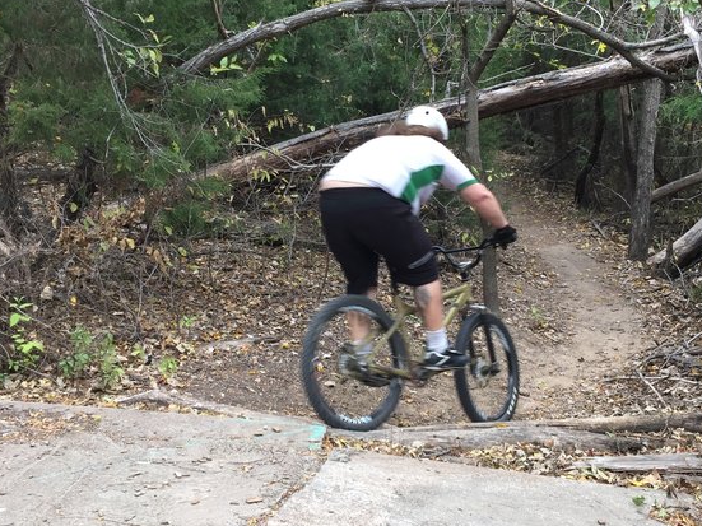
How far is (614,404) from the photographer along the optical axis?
729cm

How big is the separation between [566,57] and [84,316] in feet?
41.4

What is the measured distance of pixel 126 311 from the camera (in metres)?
7.68

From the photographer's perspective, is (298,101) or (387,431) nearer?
(387,431)

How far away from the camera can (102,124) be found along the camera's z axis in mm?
7161

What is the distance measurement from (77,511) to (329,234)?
7.02ft

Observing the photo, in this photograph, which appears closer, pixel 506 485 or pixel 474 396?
pixel 506 485

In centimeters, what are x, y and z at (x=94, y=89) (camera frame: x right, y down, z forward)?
(-237, -160, 715)

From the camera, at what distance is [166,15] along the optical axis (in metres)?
7.97

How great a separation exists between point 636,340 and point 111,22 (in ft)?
23.8

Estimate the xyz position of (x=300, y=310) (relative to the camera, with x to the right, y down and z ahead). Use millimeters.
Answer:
(-597, 552, 9077)

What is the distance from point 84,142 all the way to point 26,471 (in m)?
4.23

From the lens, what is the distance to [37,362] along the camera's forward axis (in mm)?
6355

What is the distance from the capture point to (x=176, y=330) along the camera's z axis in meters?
7.86

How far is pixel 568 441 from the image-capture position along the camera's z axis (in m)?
5.02

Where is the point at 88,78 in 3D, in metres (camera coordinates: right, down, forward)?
(-2.48, -1.75, 7.32)

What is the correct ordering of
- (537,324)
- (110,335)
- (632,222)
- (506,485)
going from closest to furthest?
(506,485)
(110,335)
(537,324)
(632,222)

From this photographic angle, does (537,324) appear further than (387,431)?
Yes

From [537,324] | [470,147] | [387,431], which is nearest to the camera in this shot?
[387,431]

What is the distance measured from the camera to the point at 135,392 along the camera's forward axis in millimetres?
6175

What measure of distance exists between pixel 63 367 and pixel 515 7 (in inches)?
215

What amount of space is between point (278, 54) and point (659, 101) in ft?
25.9

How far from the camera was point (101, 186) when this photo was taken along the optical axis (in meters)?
7.87
